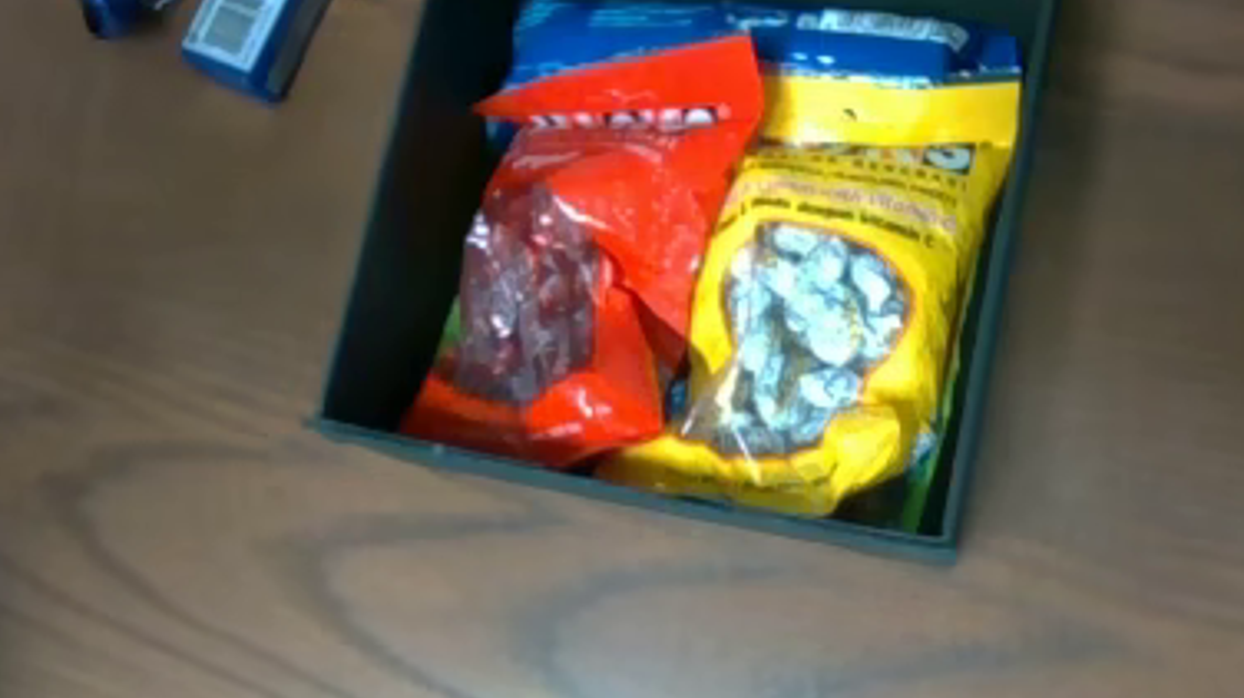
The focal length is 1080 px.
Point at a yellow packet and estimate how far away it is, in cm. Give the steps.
Pixel: (851, 229)
Endpoints: (742, 500), (922, 88)
Span in the image = sqrt((922 - 742)^2 + (500 - 88)^2) = 450 px
Physical span ≈ 14.3 cm
Depth = focal length * physical span / span in the image = 1080 * 14.3 / 450 = 34.3 cm
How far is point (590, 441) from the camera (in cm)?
32.7
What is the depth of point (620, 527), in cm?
38.9
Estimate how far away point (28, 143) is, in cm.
45.7
